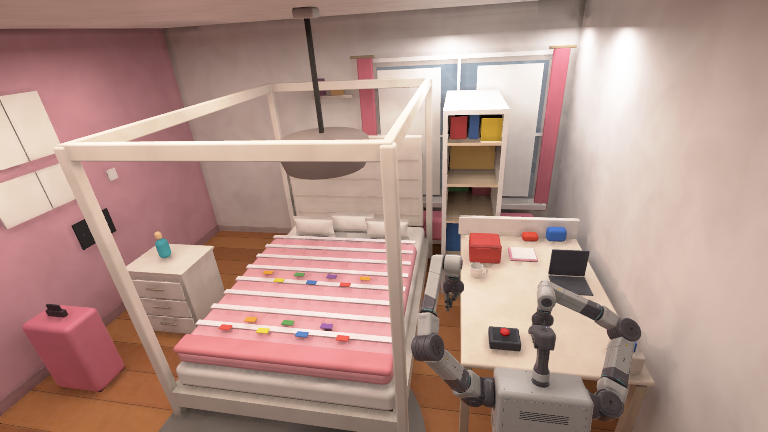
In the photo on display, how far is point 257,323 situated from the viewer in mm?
2807

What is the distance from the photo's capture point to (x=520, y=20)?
12.124 feet

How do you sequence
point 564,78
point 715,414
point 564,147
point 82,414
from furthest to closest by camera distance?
point 564,147
point 564,78
point 82,414
point 715,414

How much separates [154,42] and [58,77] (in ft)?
4.25

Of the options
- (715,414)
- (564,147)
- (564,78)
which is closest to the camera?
(715,414)

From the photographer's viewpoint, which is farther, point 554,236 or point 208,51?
point 208,51

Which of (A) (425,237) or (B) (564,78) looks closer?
(B) (564,78)

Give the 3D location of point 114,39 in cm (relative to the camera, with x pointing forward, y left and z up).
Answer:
(378.2, 273.2, 179.0)

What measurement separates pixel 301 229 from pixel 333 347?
1.91m

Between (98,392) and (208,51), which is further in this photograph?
(208,51)

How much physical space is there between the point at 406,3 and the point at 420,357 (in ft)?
8.67

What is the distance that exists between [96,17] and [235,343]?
2.33m

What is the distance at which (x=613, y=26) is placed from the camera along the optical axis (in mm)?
2877

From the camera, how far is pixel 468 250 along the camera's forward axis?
128.65 inches

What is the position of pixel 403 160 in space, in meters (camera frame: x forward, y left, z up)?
(4.029, -0.211, 0.600)

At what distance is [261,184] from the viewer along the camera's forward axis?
199.78 inches

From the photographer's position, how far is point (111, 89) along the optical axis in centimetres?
376.5

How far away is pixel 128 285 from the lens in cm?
229.1

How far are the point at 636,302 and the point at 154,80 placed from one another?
512.3cm

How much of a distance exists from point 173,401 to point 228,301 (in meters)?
0.78

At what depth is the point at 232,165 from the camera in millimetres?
5024

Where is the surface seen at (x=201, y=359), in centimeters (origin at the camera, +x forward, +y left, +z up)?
(259.4, 126.9, -99.8)

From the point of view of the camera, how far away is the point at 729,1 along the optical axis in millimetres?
1642
